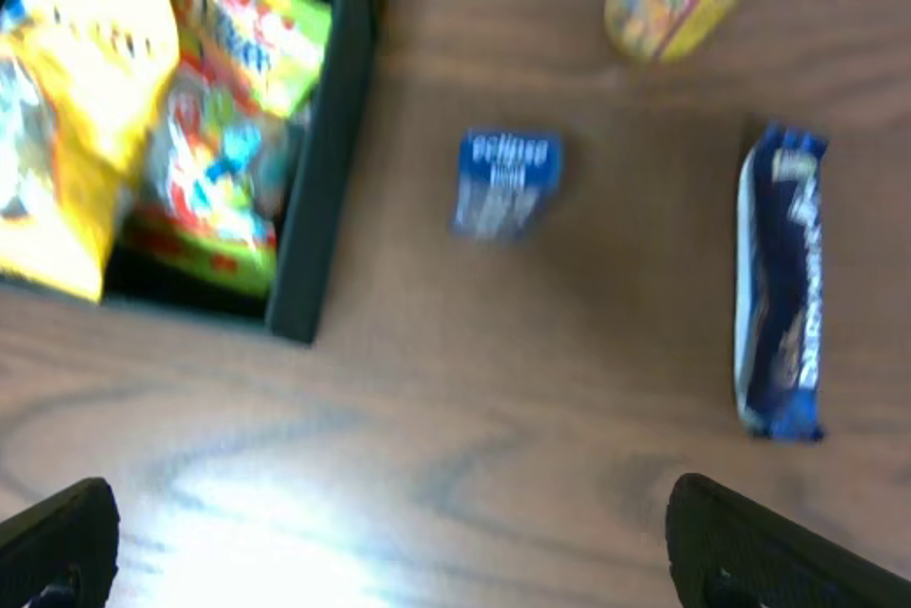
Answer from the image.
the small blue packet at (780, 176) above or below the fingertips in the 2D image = Above
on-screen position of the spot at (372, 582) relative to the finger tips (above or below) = Below
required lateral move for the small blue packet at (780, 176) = Right
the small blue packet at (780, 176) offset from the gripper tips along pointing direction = 20 centimeters
